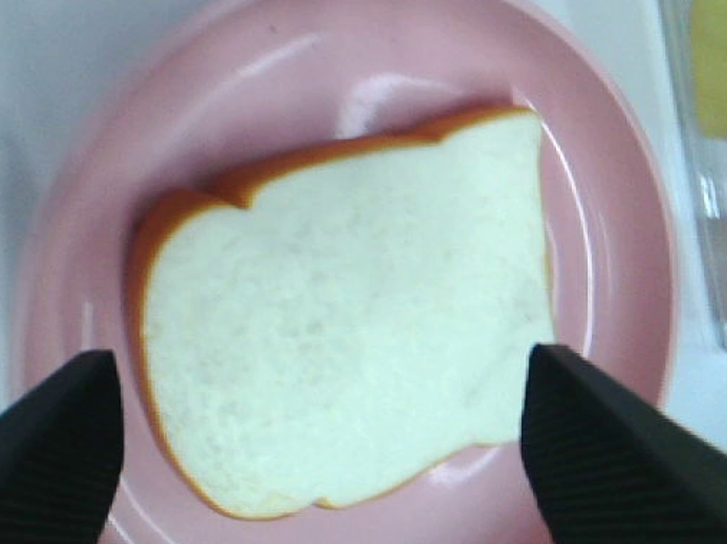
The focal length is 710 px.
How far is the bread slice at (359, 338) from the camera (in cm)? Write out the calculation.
Real size ~ 10.3 cm
Endpoints: (318, 147), (392, 488)
Size in pixels = sqrt((392 - 318)**2 + (488 - 147)**2) = 349 px
Distance = focal length * real size / size in pixels = 710 * 10.3 / 349 = 21.0 cm
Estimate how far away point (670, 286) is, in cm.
23.7
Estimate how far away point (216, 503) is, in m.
0.19
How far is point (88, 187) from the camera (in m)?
0.17
